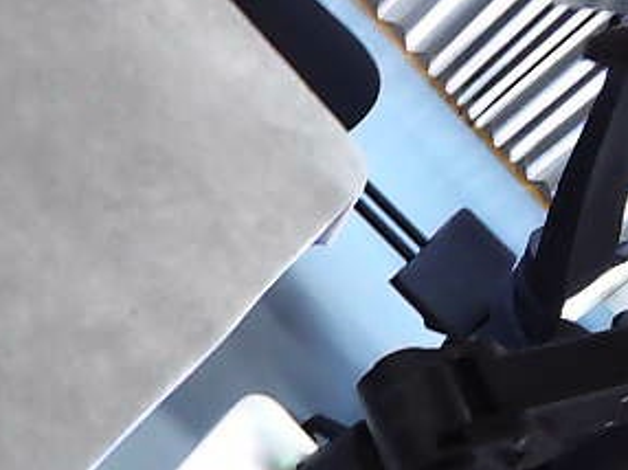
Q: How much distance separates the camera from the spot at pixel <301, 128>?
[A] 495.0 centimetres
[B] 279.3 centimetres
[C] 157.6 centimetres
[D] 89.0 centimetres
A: [D] 89.0 centimetres
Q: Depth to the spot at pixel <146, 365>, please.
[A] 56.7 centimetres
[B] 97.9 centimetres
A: [A] 56.7 centimetres
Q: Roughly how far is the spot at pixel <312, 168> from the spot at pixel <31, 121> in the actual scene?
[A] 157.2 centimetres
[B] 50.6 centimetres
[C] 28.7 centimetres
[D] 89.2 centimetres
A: [C] 28.7 centimetres
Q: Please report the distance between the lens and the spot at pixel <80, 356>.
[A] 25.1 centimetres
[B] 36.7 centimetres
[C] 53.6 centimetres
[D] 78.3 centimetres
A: [C] 53.6 centimetres
